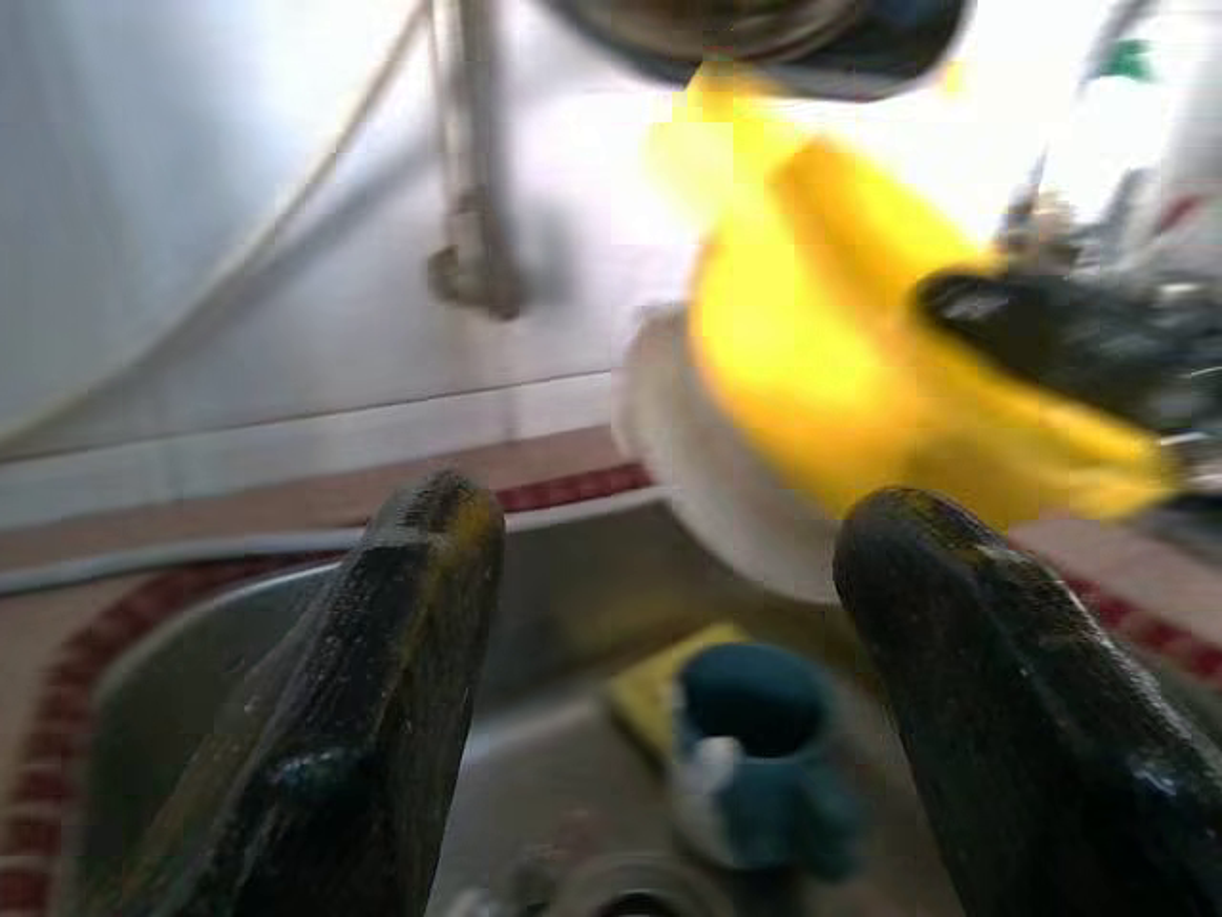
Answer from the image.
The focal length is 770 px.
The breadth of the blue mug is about 3 inches.
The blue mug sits 14 inches from the camera.
